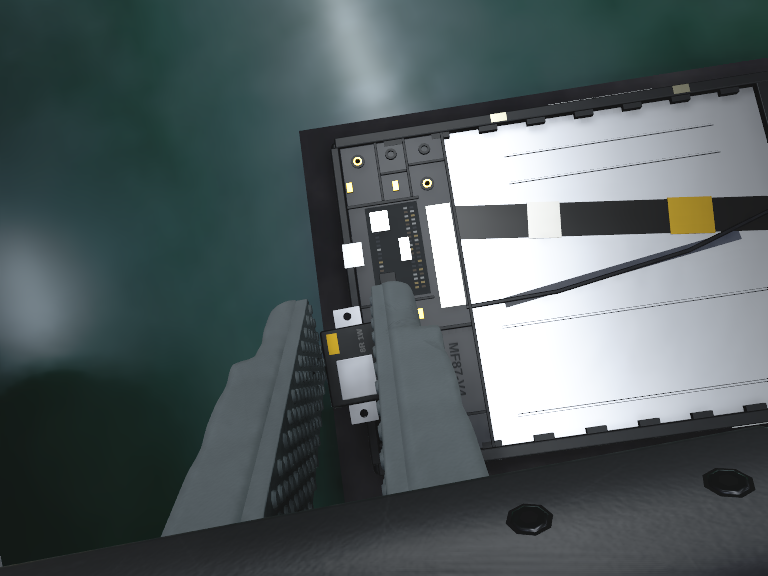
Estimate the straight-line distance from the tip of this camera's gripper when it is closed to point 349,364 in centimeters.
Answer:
1.1

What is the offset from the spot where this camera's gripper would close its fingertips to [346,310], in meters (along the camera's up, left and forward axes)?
(0.005, 0.001, 0.007)

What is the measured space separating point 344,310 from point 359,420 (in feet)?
0.107

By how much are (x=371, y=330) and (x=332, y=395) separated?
0.073 ft

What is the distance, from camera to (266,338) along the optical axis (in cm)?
15.9

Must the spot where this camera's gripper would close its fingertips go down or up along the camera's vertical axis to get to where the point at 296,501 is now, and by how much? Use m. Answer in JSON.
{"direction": "down", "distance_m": 0.026}

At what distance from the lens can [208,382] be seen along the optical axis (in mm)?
257

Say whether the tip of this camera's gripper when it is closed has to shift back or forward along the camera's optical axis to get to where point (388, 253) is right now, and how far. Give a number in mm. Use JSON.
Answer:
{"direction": "forward", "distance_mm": 54}

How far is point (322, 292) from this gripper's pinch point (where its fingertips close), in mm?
61

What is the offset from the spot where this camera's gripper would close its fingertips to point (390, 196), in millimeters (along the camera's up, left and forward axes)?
(47, -13, 58)

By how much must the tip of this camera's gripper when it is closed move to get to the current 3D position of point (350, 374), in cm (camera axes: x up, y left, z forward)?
(-1.3, -0.1, 0.2)

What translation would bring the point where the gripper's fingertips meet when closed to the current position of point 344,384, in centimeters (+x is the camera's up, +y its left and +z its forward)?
(-1.6, 0.1, 0.1)

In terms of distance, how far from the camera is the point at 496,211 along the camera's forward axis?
0.791 ft

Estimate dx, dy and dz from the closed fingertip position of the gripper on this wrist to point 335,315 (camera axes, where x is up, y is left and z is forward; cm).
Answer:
(0.4, 0.4, 0.7)

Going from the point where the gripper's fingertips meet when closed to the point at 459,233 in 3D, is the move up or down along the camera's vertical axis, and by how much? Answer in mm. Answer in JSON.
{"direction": "up", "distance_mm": 32}

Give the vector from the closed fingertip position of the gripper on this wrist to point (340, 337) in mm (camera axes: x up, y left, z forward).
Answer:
(-3, 2, 4)

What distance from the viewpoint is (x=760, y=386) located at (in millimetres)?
225

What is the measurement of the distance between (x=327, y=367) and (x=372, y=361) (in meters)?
0.013

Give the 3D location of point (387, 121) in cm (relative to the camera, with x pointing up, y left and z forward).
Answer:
(6.7, -0.1, 25.5)

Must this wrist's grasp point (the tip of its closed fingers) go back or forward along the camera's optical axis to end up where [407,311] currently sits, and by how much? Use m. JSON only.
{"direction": "back", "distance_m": 0.027}
